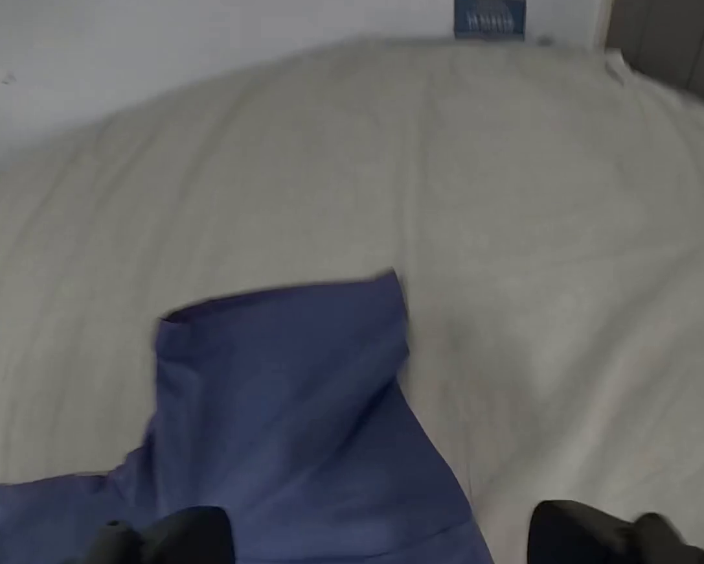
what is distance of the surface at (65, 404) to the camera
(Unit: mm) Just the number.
241
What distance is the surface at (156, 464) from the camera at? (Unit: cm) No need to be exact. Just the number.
20
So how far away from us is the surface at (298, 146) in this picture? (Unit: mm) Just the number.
410
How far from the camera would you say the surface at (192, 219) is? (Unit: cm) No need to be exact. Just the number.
36
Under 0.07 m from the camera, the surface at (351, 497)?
no
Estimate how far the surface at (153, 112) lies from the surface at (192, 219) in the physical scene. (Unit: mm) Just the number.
500
